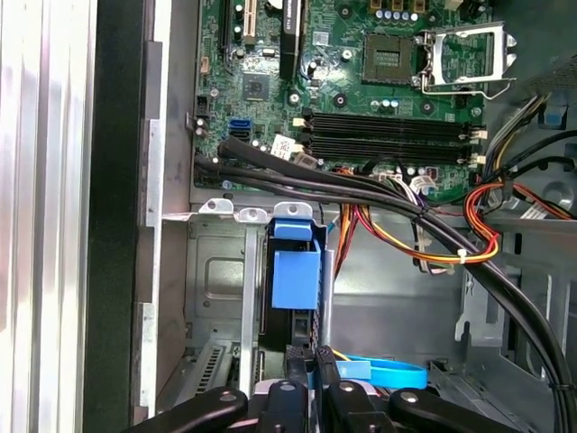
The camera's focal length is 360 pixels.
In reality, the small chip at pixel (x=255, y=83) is 2.2 cm wide.
